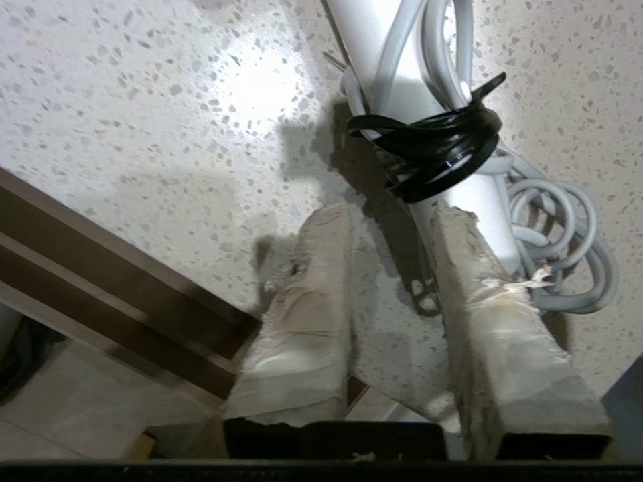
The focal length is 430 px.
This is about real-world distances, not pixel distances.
| pixel 66,376 distance from pixel 38,347 | 21.0 cm |
| pixel 49,114 camera depth | 19.5 cm |
| lens-to-pixel 66,376 distance | 108.2 cm |
| depth reading for pixel 195,377 | 71.5 cm |
| distance from camera to pixel 274,144 | 20.4 cm |
| pixel 532,193 z distance from camera | 20.7 cm |
| depth to pixel 38,347 | 91.0 cm |
| pixel 113,86 camera range | 19.4 cm |
